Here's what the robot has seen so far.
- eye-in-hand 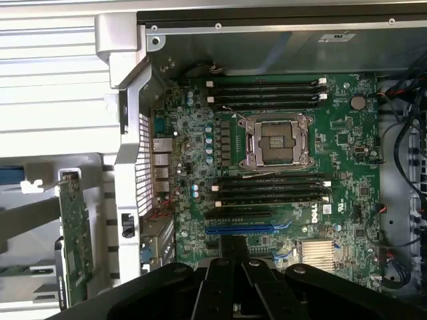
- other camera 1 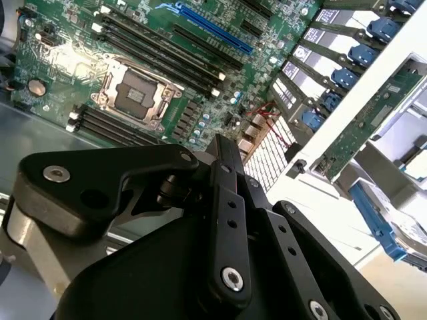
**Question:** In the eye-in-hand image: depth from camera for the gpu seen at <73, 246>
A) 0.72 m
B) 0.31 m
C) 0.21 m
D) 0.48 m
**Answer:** B) 0.31 m

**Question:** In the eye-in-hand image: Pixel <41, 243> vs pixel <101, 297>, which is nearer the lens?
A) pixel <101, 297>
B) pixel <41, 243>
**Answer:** A) pixel <101, 297>

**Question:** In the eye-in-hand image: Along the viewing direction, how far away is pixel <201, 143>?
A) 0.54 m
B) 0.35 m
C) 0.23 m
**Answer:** B) 0.35 m

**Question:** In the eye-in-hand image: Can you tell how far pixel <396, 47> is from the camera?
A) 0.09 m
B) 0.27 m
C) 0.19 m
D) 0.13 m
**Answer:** B) 0.27 m

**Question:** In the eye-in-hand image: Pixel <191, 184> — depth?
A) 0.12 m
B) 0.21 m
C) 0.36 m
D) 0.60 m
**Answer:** C) 0.36 m

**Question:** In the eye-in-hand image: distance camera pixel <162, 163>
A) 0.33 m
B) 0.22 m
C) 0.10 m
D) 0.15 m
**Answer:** A) 0.33 m

